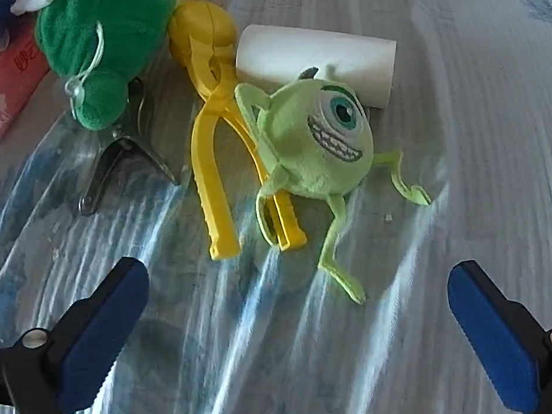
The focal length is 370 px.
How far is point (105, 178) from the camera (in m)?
0.23
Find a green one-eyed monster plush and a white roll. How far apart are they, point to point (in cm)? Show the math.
Green one-eyed monster plush: at (325, 136), depth ≈ 17.4 cm
White roll: at (320, 59), depth ≈ 21.7 cm
Difference across the image ≈ 5.0 cm
Depth difference = 21.7 - 17.4 = 4.3 cm
Total distance = √(difference across the image² + depth difference²) = √(5.0² + 4.3²) = 6.6 cm
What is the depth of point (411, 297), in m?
0.18
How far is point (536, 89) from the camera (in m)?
0.25
